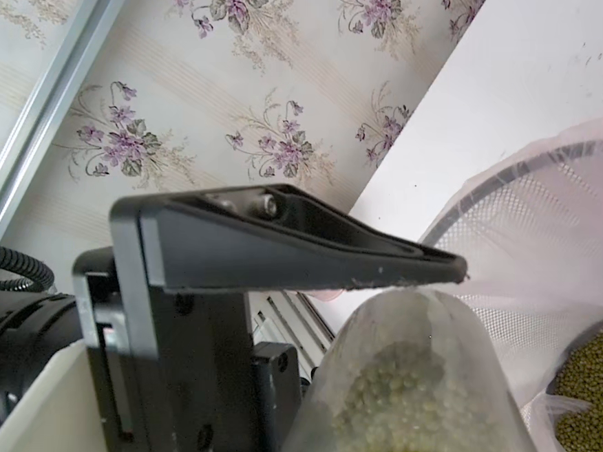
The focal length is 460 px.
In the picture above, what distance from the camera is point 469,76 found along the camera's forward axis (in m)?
0.664

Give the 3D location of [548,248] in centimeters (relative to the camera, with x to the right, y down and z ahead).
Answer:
(16.5, 1.3, 28.3)

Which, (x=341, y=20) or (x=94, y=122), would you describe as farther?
(x=341, y=20)

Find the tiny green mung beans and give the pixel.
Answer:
(414, 412)

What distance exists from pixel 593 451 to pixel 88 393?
16.34 inches

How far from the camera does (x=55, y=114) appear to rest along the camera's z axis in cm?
56.9

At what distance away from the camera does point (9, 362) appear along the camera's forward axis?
17.1 cm

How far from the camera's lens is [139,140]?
641mm

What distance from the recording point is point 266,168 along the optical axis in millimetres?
725

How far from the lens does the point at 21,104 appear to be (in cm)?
57.6

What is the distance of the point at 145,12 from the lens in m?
0.593

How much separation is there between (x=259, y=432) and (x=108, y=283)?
0.214 feet

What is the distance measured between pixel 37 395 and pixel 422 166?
2.011 feet

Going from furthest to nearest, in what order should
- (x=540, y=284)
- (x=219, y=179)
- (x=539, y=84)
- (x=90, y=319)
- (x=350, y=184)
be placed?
(x=350, y=184) → (x=219, y=179) → (x=539, y=84) → (x=540, y=284) → (x=90, y=319)

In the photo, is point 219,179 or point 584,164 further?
point 219,179

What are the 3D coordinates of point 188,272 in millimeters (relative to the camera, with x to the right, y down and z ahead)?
(-28, 12, 133)

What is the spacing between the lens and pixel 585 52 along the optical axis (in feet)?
1.766

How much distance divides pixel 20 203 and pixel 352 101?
1.431 feet
